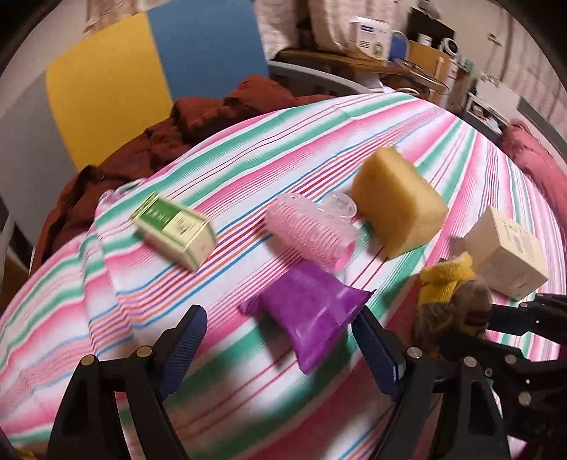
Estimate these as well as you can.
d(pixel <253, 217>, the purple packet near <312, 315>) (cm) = 10.1
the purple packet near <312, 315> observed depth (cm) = 10.1
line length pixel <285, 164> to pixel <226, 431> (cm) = 22.9
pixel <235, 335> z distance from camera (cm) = 12.4
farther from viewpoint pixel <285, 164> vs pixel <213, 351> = pixel <285, 164>
